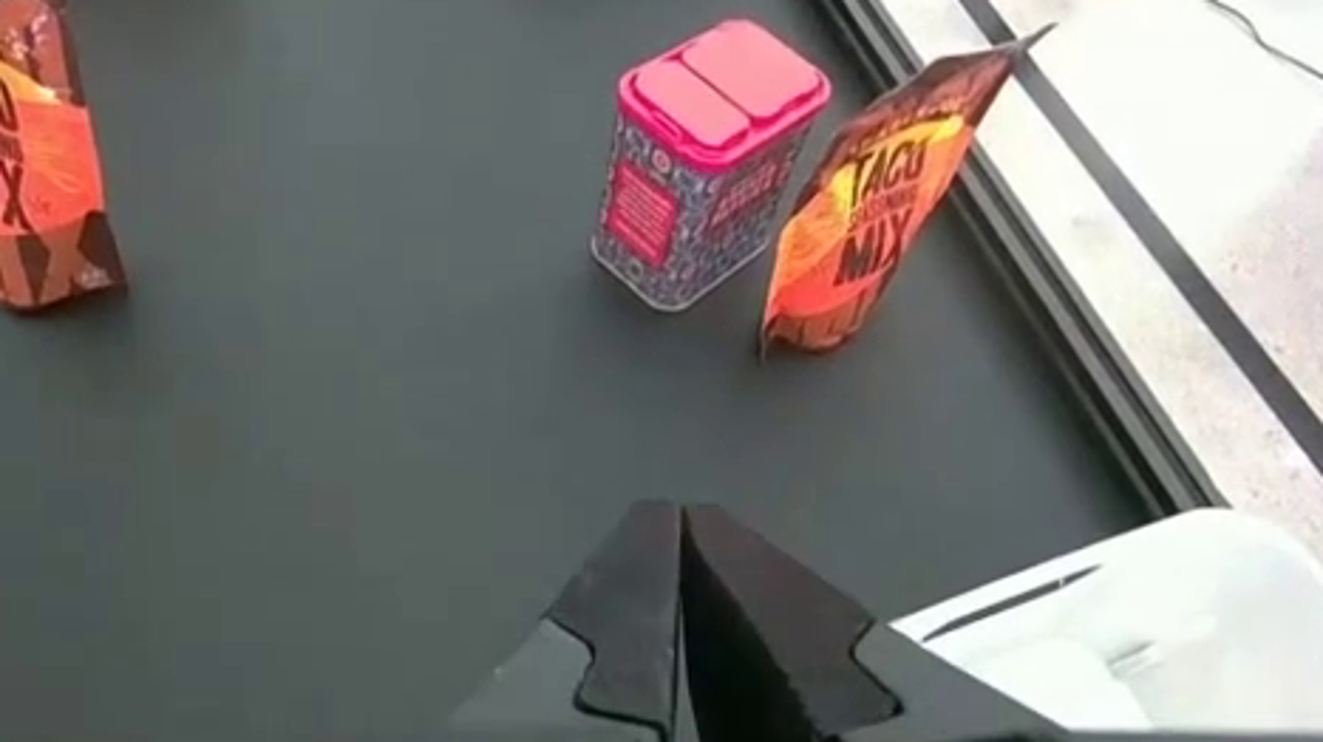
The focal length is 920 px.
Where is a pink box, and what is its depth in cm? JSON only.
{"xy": [718, 103], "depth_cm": 29.2}
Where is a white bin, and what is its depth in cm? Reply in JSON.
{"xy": [1202, 635], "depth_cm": 25.5}
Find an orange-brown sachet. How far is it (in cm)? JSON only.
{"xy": [876, 188], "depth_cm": 29.6}
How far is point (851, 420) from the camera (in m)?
0.333
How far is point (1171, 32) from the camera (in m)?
1.984
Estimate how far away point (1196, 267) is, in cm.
160.4
